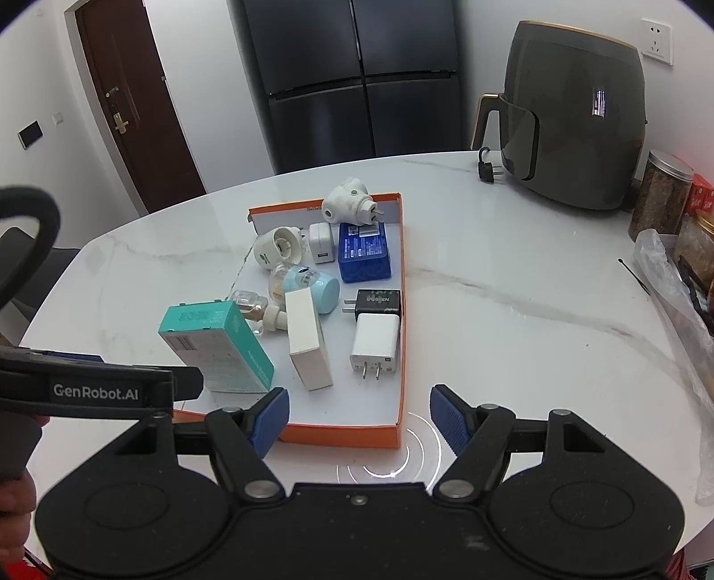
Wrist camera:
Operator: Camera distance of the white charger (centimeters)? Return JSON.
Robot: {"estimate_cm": 30.0}
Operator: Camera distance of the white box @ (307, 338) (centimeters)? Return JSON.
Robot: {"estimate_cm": 27.0}
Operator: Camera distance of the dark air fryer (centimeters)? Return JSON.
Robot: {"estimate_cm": 33.2}
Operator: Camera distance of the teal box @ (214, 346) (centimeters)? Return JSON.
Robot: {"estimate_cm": 25.2}
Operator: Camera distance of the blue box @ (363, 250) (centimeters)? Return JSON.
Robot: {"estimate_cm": 38.0}
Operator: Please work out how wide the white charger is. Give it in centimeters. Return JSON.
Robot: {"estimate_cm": 4.1}
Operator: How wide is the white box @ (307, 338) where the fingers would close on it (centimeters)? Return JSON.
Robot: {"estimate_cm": 2.9}
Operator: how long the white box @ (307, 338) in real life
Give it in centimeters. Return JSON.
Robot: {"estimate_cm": 9.4}
